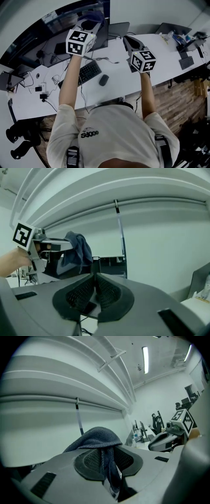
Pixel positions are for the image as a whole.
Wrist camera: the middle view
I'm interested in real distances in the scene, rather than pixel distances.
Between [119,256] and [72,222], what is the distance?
30.71 inches

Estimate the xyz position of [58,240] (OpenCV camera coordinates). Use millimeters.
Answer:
(-144, -32, 168)

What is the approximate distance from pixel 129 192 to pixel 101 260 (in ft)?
2.615

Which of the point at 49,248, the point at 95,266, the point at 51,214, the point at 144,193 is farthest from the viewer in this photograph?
the point at 51,214

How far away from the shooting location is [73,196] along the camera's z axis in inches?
22.71

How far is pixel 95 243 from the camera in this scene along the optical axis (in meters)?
0.730

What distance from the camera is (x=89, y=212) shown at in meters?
0.730

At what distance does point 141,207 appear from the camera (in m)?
0.595

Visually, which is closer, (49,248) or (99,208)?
(49,248)

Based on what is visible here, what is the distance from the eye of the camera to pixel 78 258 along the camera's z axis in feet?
0.711

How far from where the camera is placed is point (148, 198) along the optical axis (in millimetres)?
538

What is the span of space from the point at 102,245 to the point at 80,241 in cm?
50.8

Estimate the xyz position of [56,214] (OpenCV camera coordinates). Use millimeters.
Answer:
(-683, -534, 678)

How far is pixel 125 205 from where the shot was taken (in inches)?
24.99

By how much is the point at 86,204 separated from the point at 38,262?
773 millimetres

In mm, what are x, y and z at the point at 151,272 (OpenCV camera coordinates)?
(462, 212, 603)

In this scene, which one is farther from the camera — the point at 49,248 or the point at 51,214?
the point at 51,214

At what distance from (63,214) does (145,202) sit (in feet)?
3.580

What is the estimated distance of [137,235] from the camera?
2.052ft

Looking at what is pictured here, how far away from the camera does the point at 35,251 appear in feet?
0.392

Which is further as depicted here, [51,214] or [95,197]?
[51,214]

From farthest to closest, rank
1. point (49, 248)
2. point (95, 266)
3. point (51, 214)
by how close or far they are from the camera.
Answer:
point (51, 214) > point (95, 266) > point (49, 248)

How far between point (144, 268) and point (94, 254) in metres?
0.539
